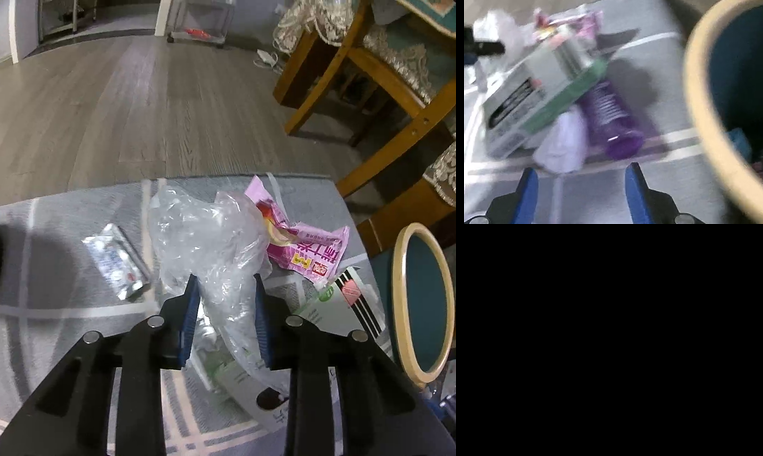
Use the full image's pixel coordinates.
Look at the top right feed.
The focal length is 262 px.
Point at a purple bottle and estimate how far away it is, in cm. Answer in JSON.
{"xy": [614, 117], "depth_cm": 18.8}
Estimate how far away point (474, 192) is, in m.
0.236
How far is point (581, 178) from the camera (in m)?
0.203
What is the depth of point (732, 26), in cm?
21.2
